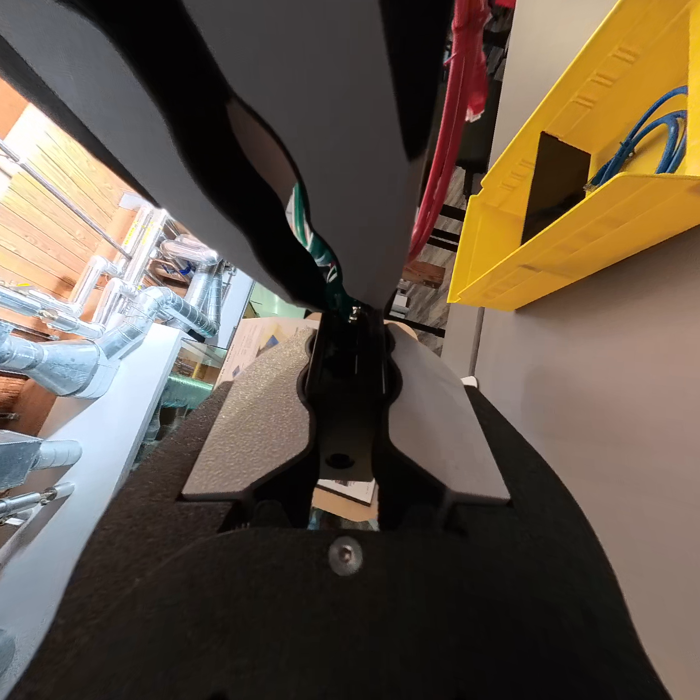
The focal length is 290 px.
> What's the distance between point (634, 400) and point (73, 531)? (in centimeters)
~352.5 cm
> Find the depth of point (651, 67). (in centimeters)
~29.6 cm
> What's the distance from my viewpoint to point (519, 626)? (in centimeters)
~4.2 cm
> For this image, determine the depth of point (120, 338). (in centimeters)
~250.6 cm
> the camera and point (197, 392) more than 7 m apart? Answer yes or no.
no
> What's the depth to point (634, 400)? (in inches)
~10.2 in
